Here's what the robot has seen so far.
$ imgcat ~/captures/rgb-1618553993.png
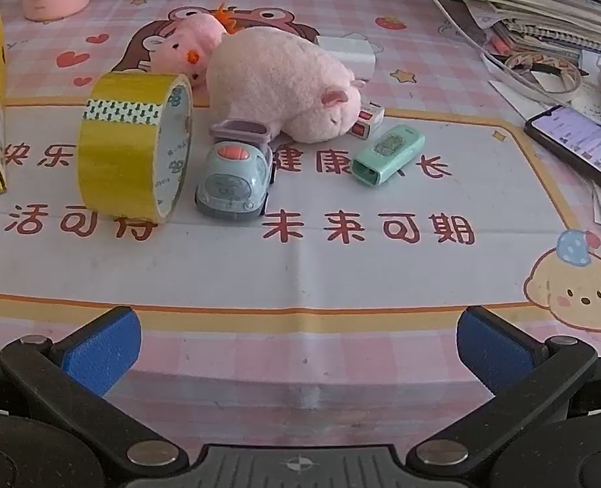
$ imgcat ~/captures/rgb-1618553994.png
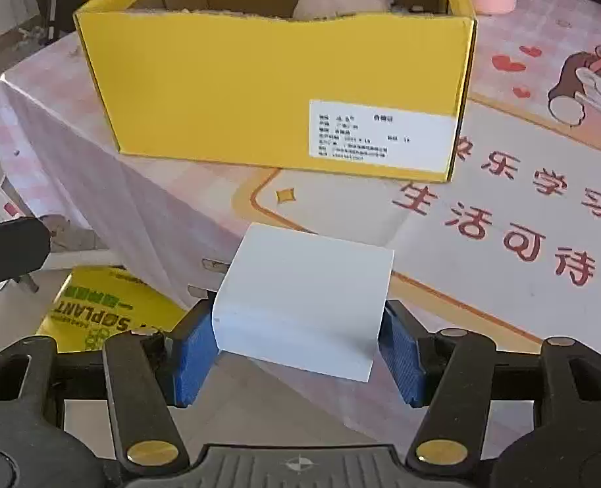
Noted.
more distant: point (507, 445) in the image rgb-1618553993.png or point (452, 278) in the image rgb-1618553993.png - point (452, 278) in the image rgb-1618553993.png
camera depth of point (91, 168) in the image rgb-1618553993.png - 22.7 centimetres
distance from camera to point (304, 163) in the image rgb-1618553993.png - 33.0 centimetres
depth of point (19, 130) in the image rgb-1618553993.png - 32.2 centimetres
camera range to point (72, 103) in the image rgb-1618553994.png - 39.8 centimetres
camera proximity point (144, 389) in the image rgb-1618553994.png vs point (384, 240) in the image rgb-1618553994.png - point (144, 389) in the image rgb-1618553994.png
